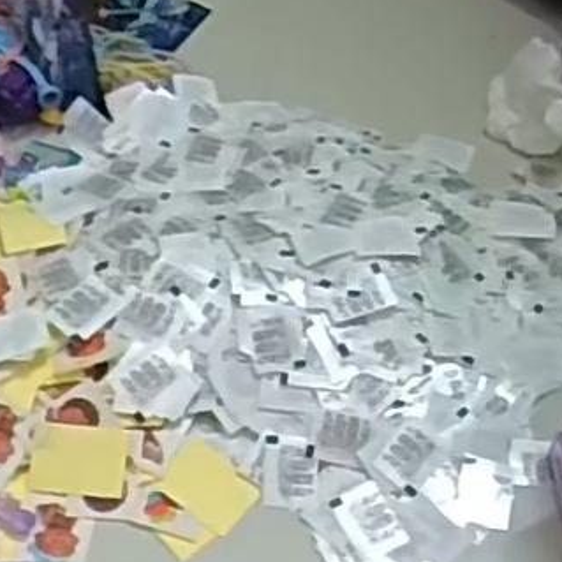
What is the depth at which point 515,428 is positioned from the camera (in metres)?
0.488

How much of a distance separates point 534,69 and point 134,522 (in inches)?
12.97

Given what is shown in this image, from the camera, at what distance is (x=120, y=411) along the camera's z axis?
0.475 meters

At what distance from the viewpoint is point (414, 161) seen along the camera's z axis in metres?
0.563

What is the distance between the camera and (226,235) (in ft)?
1.699

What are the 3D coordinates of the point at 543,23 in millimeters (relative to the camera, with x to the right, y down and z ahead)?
(158, -153, 668)

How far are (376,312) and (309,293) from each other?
0.032 meters

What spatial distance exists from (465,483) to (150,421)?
0.143 meters

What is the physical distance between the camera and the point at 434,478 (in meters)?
0.473

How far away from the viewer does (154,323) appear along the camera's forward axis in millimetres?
495

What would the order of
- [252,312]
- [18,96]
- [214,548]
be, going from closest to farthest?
[214,548], [252,312], [18,96]

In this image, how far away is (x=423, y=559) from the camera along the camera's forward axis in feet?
1.470

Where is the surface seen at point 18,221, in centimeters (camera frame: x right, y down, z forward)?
(-12.9, -2.9, 53.7)

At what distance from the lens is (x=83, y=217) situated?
0.538 metres

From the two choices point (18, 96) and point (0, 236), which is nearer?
point (0, 236)

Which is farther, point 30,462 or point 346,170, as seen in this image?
point 346,170

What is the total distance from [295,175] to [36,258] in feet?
0.437

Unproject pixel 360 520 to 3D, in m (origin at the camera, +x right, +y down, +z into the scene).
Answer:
(0.034, 0.104, 0.458)

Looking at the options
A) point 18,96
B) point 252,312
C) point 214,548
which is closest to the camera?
point 214,548

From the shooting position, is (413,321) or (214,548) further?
(413,321)

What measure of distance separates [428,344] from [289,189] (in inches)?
4.19

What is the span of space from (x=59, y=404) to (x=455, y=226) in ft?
0.702

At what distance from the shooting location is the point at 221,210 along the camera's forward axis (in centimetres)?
53.3
